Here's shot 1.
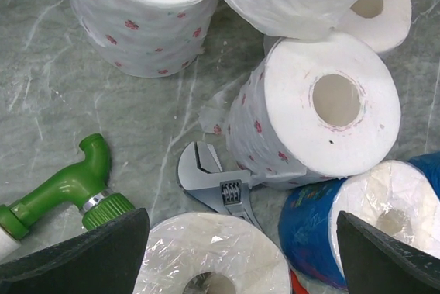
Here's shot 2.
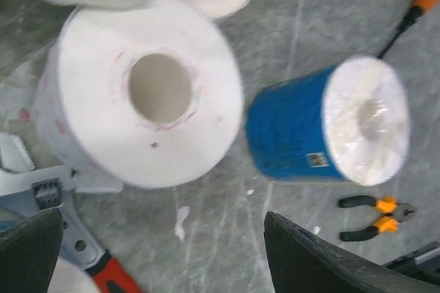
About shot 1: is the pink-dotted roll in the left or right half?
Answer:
left
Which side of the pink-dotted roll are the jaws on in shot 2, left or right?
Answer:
right
